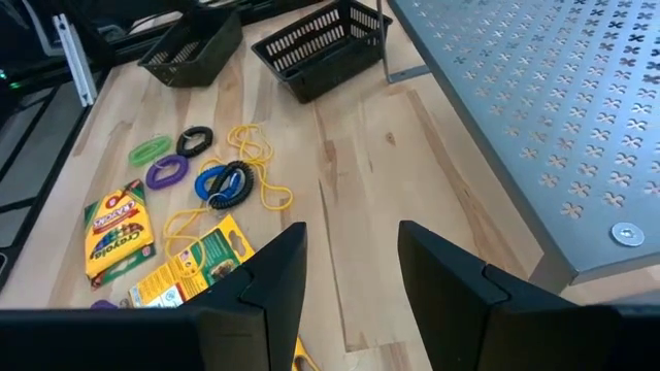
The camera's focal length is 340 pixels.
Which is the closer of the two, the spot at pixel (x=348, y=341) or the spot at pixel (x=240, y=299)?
The spot at pixel (x=240, y=299)

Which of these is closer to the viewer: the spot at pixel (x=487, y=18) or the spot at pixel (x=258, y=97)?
The spot at pixel (x=487, y=18)

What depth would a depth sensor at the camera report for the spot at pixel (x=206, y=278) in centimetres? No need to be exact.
30 cm

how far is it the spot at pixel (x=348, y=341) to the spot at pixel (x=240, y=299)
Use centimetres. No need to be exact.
21 cm

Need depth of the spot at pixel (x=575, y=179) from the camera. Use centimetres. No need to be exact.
14 cm

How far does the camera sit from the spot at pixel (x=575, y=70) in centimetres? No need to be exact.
18 cm

